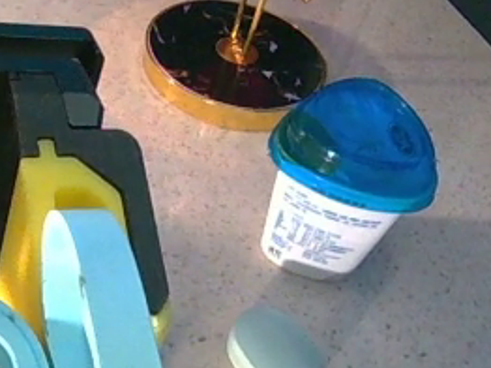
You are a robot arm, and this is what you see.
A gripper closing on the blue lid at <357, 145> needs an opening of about 9.1 centimetres.
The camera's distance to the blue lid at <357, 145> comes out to 42.8 centimetres.
